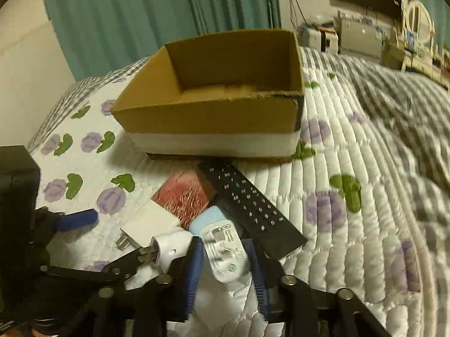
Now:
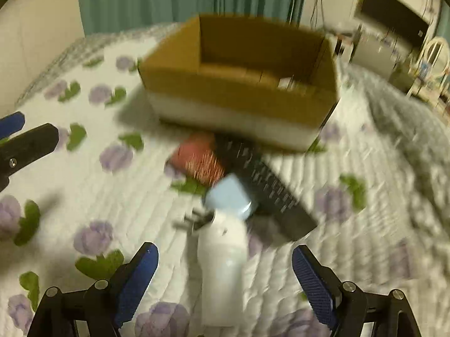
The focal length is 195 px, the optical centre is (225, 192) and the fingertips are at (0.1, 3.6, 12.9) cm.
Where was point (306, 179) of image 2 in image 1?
[295, 188]
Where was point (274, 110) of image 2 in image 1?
[246, 121]
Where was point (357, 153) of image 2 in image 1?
[348, 148]
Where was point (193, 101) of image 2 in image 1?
[170, 132]
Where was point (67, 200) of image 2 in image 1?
[75, 246]
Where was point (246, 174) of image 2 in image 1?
[230, 197]
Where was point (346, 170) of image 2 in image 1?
[337, 170]
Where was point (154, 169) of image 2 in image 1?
[145, 206]
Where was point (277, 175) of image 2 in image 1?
[263, 191]
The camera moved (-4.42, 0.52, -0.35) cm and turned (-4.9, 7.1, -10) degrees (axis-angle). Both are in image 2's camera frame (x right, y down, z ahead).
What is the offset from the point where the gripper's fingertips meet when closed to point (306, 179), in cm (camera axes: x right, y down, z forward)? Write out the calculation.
Same point in image 1: (295, 188)
Lens distortion: too large to triangulate
Depth ≈ 21.6 cm
Right of the camera ≈ 9.6 cm
Down from the camera ≈ -1.6 cm
From the fingertips = (right, down, depth) - fingertips = (9.6, -1.6, 21.6) - (0.1, 3.6, 12.9) = (9.5, -5.2, 8.7) cm
Would closing now pinch that exact spot? no
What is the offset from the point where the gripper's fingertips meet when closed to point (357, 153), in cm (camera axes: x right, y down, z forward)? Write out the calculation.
Same point in image 1: (348, 148)
Lens distortion: too large to triangulate
Depth ≈ 20.9 cm
Right of the camera ≈ 17.4 cm
Down from the camera ≈ -5.1 cm
From the fingertips = (right, down, depth) - fingertips = (17.4, -5.1, 20.9) - (0.1, 3.6, 12.9) = (17.3, -8.7, 8.0) cm
Would closing now pinch that exact spot? no
